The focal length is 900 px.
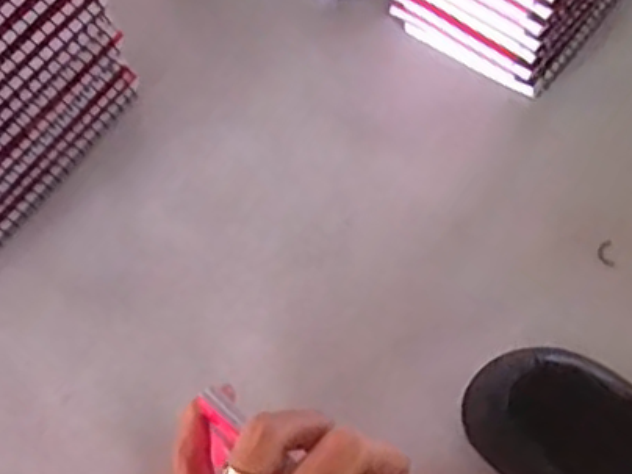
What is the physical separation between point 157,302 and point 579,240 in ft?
0.677

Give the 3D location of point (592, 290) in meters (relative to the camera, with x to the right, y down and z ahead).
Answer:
(0.130, 0.025, 0.432)

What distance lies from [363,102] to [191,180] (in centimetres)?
10.5

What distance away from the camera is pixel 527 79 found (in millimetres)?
476

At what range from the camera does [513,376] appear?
38.1cm

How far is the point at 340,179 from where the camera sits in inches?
18.18

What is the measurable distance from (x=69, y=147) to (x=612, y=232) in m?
0.272

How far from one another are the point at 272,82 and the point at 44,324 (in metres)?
0.183

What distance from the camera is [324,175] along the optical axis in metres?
0.464

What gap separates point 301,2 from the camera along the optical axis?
0.521 m

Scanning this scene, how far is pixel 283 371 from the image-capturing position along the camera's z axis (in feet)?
1.344

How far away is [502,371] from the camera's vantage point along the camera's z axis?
0.385 m

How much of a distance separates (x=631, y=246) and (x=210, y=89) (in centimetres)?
23.1

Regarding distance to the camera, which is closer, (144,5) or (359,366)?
(359,366)

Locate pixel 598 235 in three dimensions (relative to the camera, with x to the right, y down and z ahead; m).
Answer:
(0.136, 0.000, 0.445)

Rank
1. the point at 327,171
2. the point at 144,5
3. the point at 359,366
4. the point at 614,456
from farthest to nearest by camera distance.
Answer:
the point at 144,5
the point at 327,171
the point at 359,366
the point at 614,456

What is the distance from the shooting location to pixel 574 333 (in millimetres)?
424

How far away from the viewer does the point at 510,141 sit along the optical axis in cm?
47.0

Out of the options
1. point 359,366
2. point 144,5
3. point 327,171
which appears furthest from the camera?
point 144,5

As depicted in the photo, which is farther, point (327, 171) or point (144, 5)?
point (144, 5)

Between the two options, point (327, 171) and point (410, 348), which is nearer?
point (410, 348)

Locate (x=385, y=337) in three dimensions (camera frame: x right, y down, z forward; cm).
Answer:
(3.2, 4.7, 42.1)

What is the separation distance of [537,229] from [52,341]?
0.240 metres
